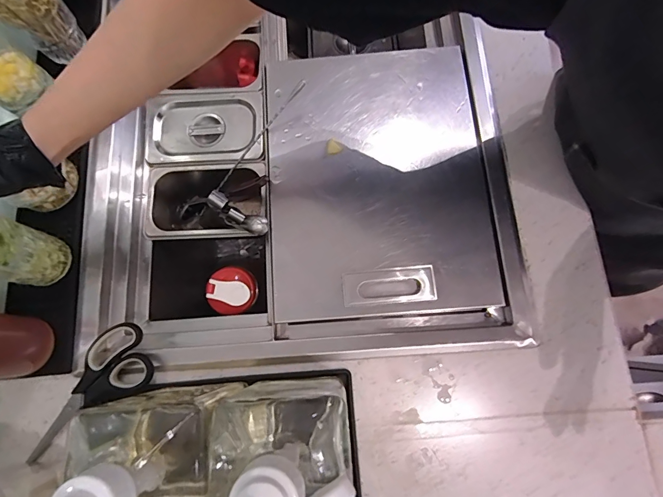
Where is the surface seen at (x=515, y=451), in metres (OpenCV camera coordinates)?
(0.193, 0.213, 0.395)

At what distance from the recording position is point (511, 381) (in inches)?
16.19

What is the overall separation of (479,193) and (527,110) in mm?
133

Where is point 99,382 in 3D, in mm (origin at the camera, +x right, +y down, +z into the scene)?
(-251, 145, 408)

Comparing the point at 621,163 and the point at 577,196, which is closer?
the point at 621,163

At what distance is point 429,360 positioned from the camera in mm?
419

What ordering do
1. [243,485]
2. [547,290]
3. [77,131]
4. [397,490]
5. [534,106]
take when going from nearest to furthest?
[243,485] < [77,131] < [397,490] < [547,290] < [534,106]

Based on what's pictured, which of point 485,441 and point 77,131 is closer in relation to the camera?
point 77,131

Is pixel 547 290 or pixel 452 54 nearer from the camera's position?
pixel 547 290

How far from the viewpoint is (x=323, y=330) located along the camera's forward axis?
45.1cm

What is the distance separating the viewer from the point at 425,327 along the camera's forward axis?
17.57 inches

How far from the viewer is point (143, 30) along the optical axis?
0.288 meters

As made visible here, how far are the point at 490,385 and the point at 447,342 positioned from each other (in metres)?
0.062

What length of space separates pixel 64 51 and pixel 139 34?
298mm

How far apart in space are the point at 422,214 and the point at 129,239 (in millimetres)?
387

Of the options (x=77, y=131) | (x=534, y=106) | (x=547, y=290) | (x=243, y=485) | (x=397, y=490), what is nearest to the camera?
(x=243, y=485)

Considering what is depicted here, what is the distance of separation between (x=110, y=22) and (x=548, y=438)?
0.554 m

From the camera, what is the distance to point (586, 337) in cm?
41.7

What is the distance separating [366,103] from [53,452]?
21.57 inches

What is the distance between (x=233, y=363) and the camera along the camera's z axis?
0.429 m

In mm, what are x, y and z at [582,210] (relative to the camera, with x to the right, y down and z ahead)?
(301, -45, 452)

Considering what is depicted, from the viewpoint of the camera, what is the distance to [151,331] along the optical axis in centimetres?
47.5

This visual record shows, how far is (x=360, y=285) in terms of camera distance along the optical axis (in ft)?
1.468
